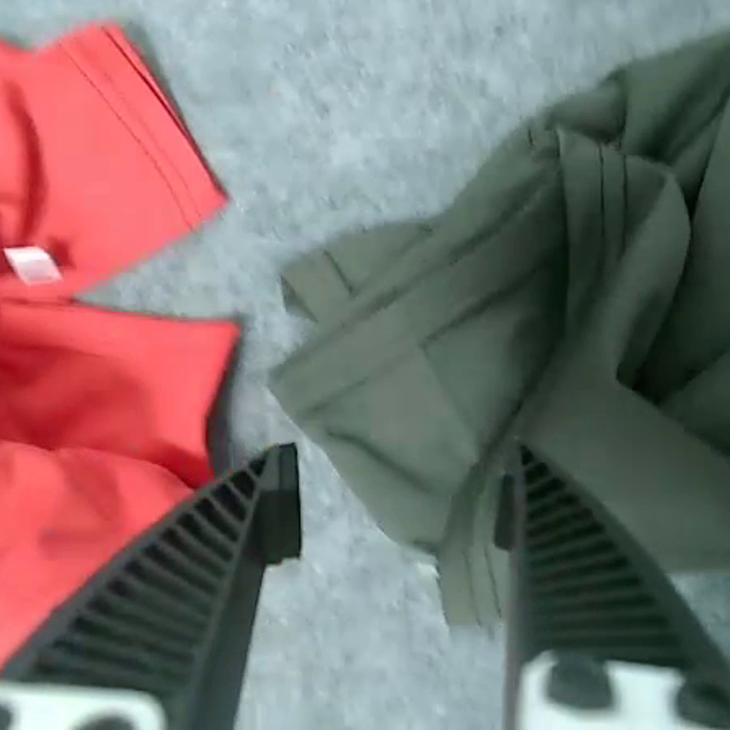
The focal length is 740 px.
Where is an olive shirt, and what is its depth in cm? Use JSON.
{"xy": [632, 304], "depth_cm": 23.1}
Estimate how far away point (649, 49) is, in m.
0.260
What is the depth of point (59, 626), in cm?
8.6
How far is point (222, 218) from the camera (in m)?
0.290
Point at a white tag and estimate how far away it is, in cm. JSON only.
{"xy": [30, 263], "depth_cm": 29.1}
